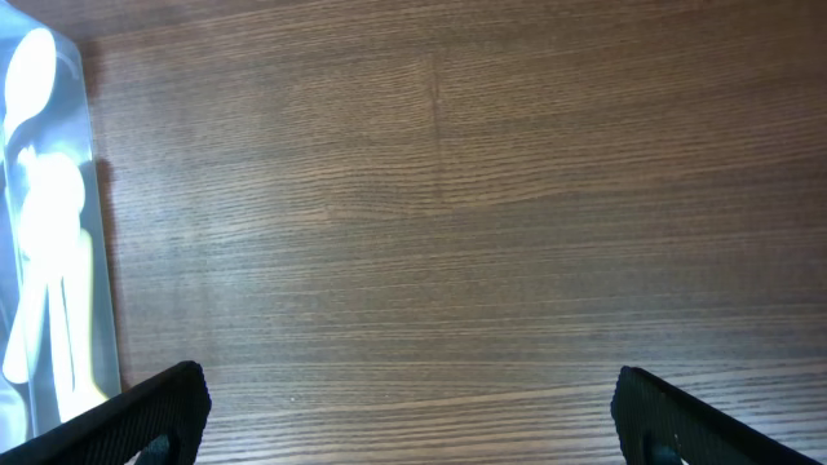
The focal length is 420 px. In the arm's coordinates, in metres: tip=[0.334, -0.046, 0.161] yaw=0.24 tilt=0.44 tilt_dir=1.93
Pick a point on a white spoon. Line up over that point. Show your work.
White spoon: pixel (32, 66)
Spot straight below the gripper: (426, 288)
Gap right in the image ≈ -0.257 m
Gap up in the image ≈ 0.143 m
Image right, in the arm's axes = (cos(yaw), sin(yaw)) = (cos(0.24), sin(0.24)) = (0.971, 0.238)
Image up, in the arm's axes = (-sin(yaw), cos(yaw)) = (-0.238, 0.971)
Move = gap right × image right + gap up × image up = -0.257 × (0.971, 0.238) + 0.143 × (-0.238, 0.971) = (-0.284, 0.078) m
Target = tip + move = (0.334, -0.046) + (-0.284, 0.078) = (0.050, 0.032) m
Distance to move = √((-0.284)² + 0.078²) = 0.295 m
Lined up to begin with (within 0.02 m)? 0.295 ≥ 0.02, so no
